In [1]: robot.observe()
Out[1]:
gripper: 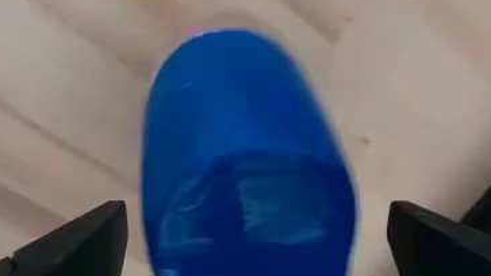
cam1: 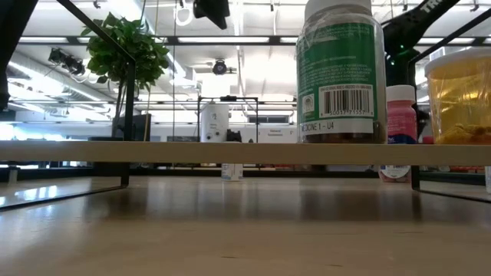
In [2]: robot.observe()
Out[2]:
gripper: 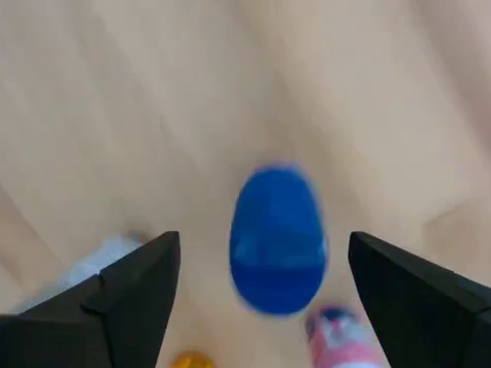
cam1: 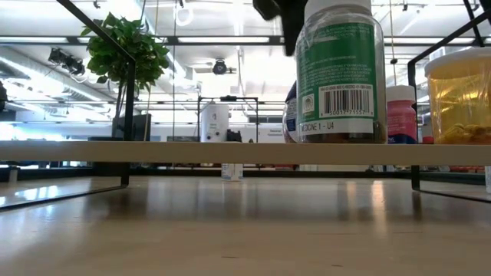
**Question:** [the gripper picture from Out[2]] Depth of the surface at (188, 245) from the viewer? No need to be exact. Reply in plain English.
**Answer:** The surface at (188, 245) appears at a camera distance of 23 centimeters.

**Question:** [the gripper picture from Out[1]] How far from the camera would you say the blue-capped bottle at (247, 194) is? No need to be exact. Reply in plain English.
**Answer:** Along the camera's viewing axis, the blue-capped bottle at (247, 194) is 8 centimeters out.

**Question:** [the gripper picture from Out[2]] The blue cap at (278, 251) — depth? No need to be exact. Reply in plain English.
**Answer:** Relative to the camera, the blue cap at (278, 251) sits at a depth of 14 centimeters.

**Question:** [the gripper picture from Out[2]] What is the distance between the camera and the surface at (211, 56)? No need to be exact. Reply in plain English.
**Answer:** Measured from the camera, the surface at (211, 56) is 21 centimeters away.

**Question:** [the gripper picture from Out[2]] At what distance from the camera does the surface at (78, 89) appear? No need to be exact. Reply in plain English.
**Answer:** The camera sees the surface at (78, 89) at a depth of 22 centimeters.

